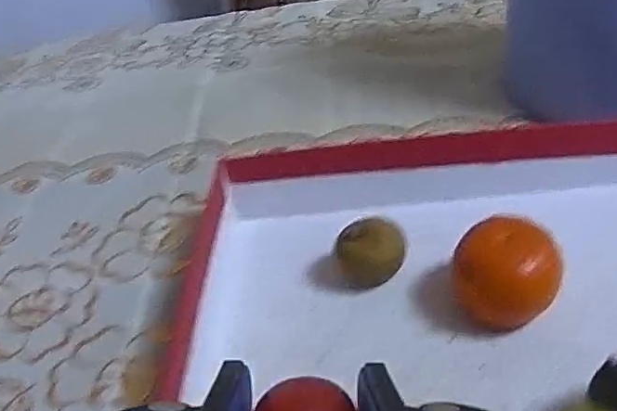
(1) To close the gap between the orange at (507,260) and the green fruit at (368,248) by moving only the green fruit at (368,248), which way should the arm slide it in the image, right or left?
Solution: right
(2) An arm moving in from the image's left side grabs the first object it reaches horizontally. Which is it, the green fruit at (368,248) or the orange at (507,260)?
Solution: the green fruit
